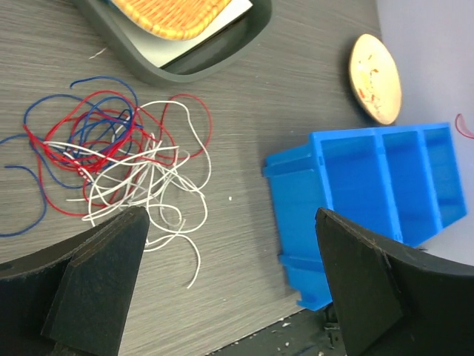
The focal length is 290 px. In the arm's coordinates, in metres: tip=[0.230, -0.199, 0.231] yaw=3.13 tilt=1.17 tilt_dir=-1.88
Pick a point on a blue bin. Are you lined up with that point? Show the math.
Blue bin: at (366, 174)
Where the gripper would land if it went straight down: (121, 228)
Offset right in the image ~ 0.338 m
Offset up in the image ~ 0.086 m
Image right, in the arm's axes = (cos(yaw), sin(yaw)) = (cos(3.13), sin(3.13)) = (-1.000, 0.012)
Image up, in the arm's axes = (-sin(yaw), cos(yaw)) = (-0.012, -1.000)
Move = offset right * image right + offset up * image up = 0.338 * (-1.000, 0.012) + 0.086 * (-0.012, -1.000) = (-0.339, -0.082) m
New position = tip + move = (0.230, -0.199) + (-0.339, -0.082) = (-0.109, -0.281) m
Length of the move = sqrt((-0.339)**2 + (-0.082)**2) = 0.349 m
Lined up (within 0.02 m)? 0.349 >= 0.02, so no
